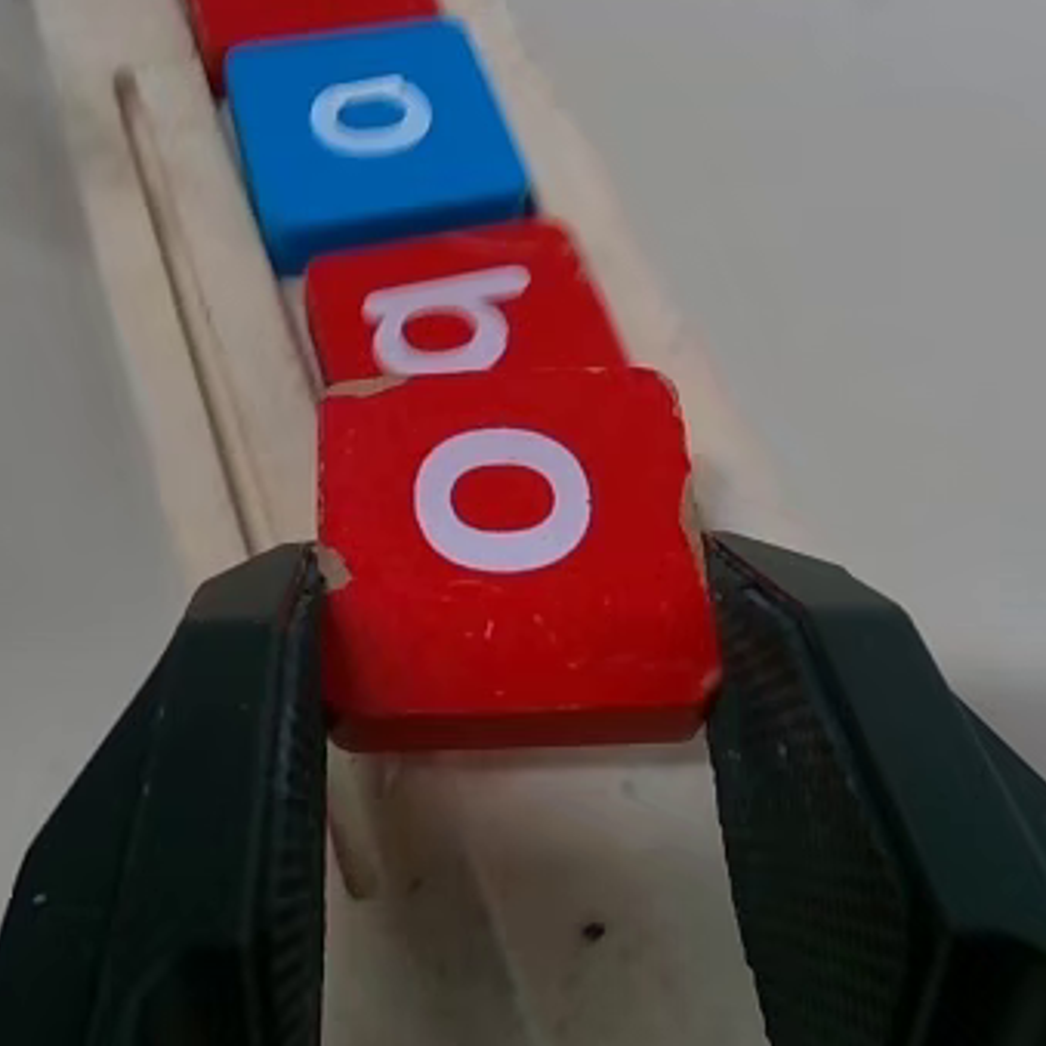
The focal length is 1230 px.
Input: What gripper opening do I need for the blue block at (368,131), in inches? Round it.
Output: 1 in.
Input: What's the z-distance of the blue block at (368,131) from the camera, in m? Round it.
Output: 0.13 m.
